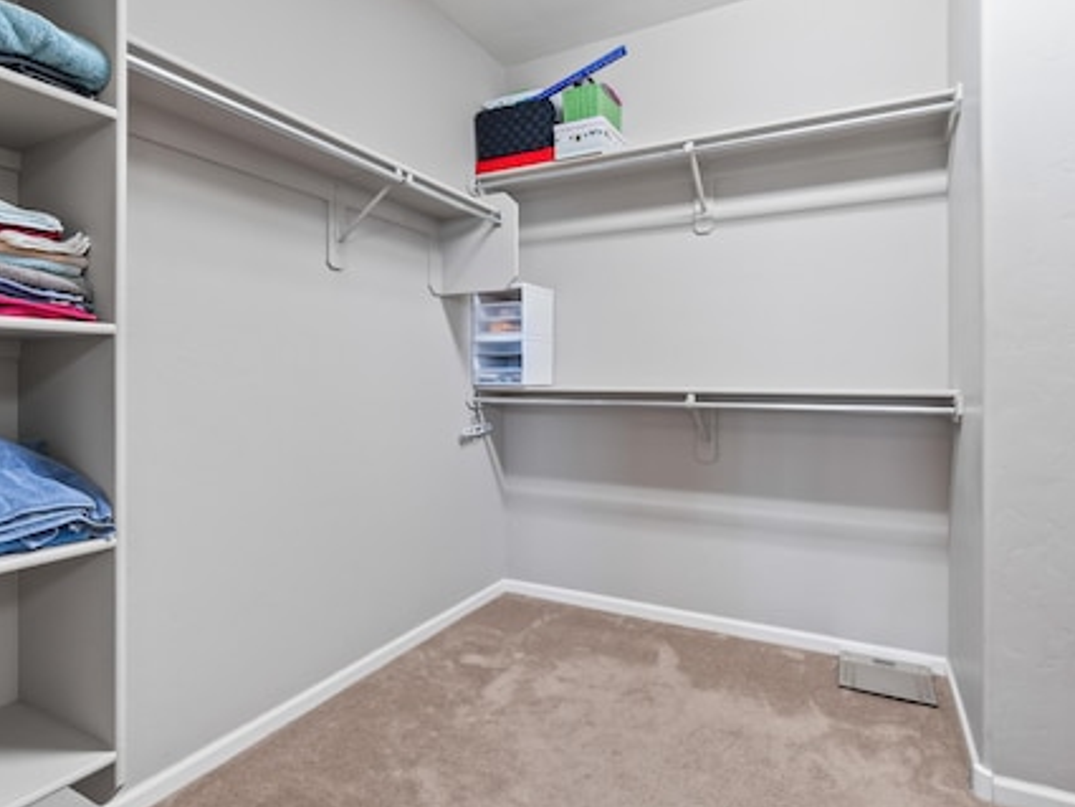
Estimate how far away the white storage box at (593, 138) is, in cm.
251.6
